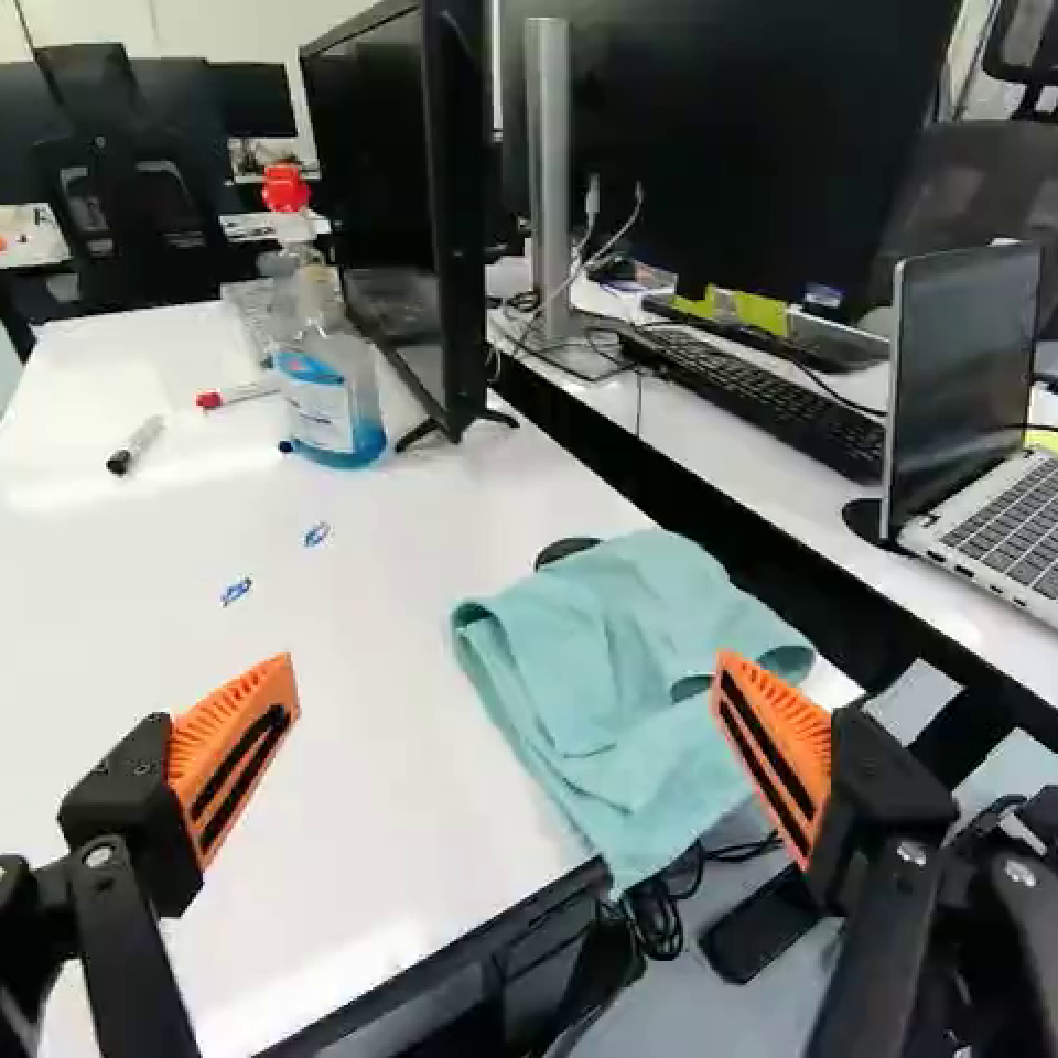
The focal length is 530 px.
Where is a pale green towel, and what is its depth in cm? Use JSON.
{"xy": [624, 673], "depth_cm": 33.2}
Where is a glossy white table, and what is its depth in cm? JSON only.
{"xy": [369, 796], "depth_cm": 29.0}
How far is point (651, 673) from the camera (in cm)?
32.1
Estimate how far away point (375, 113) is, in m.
0.443
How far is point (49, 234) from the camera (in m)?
1.644
